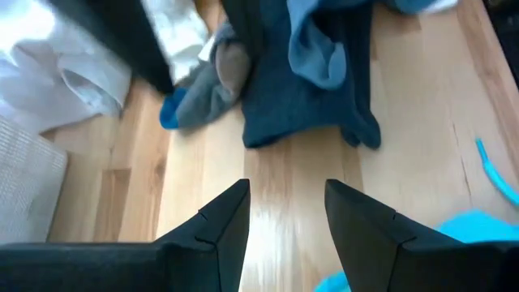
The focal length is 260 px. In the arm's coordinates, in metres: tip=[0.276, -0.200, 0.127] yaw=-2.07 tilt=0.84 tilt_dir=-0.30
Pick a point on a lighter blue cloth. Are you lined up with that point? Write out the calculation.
Lighter blue cloth: at (473, 227)
Going straight down, the gripper lands at: (307, 240)
Offset right in the picture: about 0.111 m
Offset up in the picture: about 0.000 m
Picture right, in the arm's axes = (cos(yaw), sin(yaw)) = (cos(-2.07), sin(-2.07)) = (-0.479, -0.878)
Picture up, in the arm's axes = (-sin(yaw), cos(yaw)) = (0.878, -0.479)
Move = offset right * picture right + offset up * picture up = 0.111 * (-0.479, -0.878) + 0.000 * (0.878, -0.479) = (-0.053, -0.097) m
Target = tip + move = (0.276, -0.200) + (-0.053, -0.097) = (0.223, -0.297) m
Length of the move = sqrt((-0.053)^2 + (-0.097)^2) = 0.111 m
Lined up (within 0.02 m)? 0.111 >= 0.02, so no
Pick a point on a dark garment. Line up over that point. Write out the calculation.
Dark garment: at (289, 106)
Going straight down, the gripper lands at: (307, 240)
Offset right in the picture: about -0.003 m
Offset up in the picture: about 0.085 m
Picture right, in the arm's axes = (cos(yaw), sin(yaw)) = (cos(-2.07), sin(-2.07)) = (-0.479, -0.878)
Picture up, in the arm's axes = (-sin(yaw), cos(yaw)) = (0.878, -0.479)
Move = offset right * picture right + offset up * picture up = -0.003 * (-0.479, -0.878) + 0.085 * (0.878, -0.479) = (0.076, -0.038) m
Target = tip + move = (0.276, -0.200) + (0.076, -0.038) = (0.352, -0.238) m
Length of the move = sqrt(0.076^2 + (-0.038)^2) = 0.085 m
Lined up before the move (within 0.02 m)? 0.085 >= 0.02, so no
